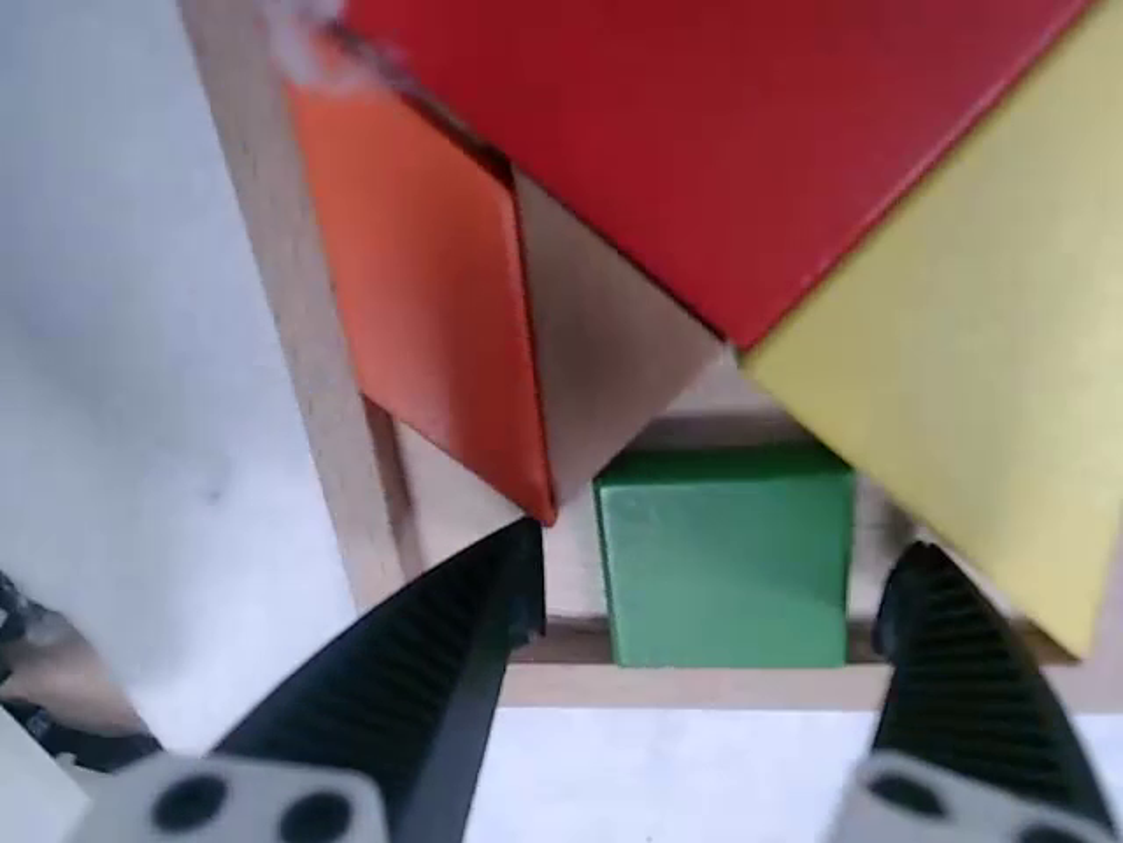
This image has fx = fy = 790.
Along the image's horizontal, which way should someone push the orange parallelogram to move it toward the large red triangle at x=737, y=143, right or left? Answer in JSON.
Answer:
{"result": "right"}
Using column numbers that increase to the right, is the column of the orange parallelogram the smaller number compared with the large yellow triangle at x=948, y=389? Answer in JSON.
Answer:
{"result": "yes"}
Sweeping the large yellow triangle at x=948, y=389 away from the green square means moving it which way in the image, right or left? Answer in JSON.
Answer:
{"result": "right"}
